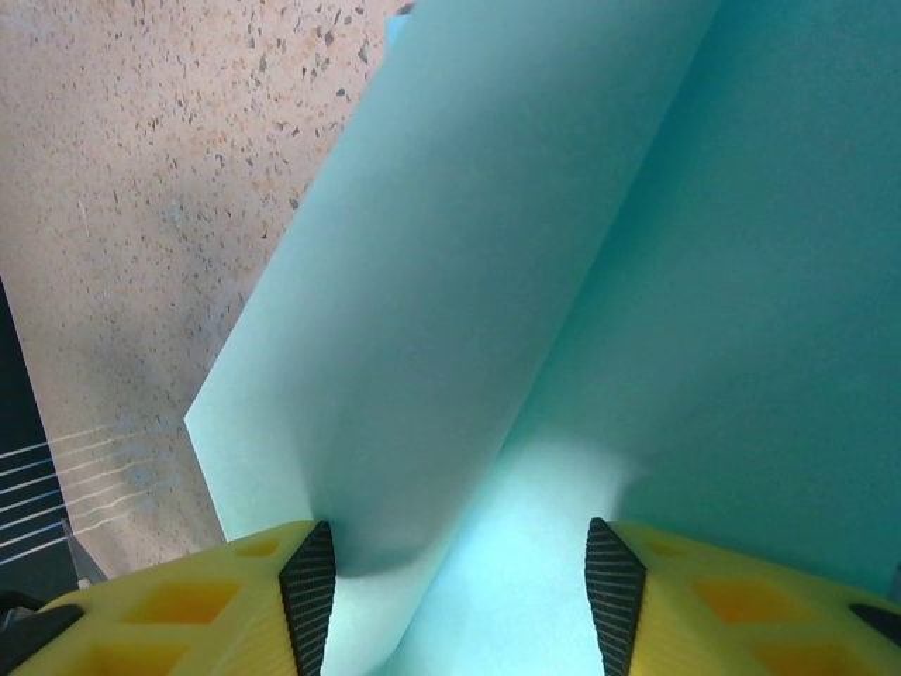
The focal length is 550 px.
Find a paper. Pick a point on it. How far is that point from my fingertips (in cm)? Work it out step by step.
Where the fingertips would meet: pixel (460, 548), depth ≈ 9.3 cm
Paper: pixel (368, 386), depth ≈ 9.6 cm
Ahead = object depth - fingertip depth = 9.6 - 9.3 = 0.3 cm
Right of the fingertips ≈ -1.6 cm
Down from the fingertips ≈ -2.7 cm
Total distance = sqrt(ahead^2 + right^2 + down^2) = sqrt(0.3^2 + (-1.6)^2 + (-2.7)^2) = 3.2 cm
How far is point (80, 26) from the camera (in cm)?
21.9
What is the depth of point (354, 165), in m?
0.089
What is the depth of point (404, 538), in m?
0.105
